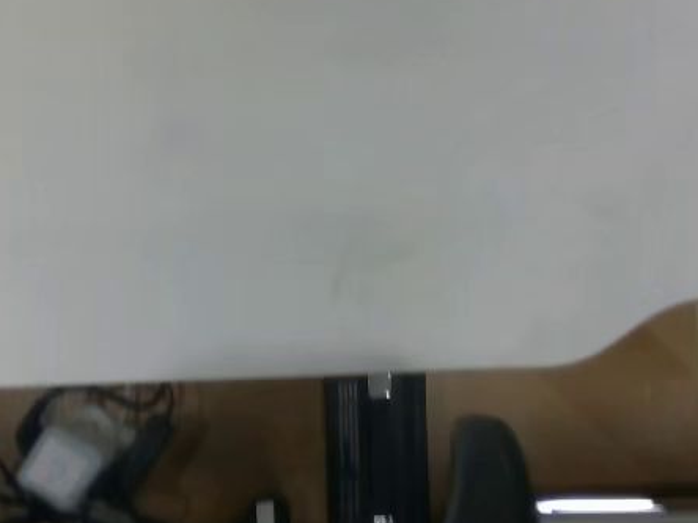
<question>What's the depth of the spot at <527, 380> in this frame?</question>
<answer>123.8 cm.</answer>
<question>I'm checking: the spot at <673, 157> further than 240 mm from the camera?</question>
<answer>Yep.</answer>
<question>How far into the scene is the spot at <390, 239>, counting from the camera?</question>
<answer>38.8 cm.</answer>
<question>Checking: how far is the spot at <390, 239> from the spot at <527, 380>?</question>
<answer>89.1 cm.</answer>
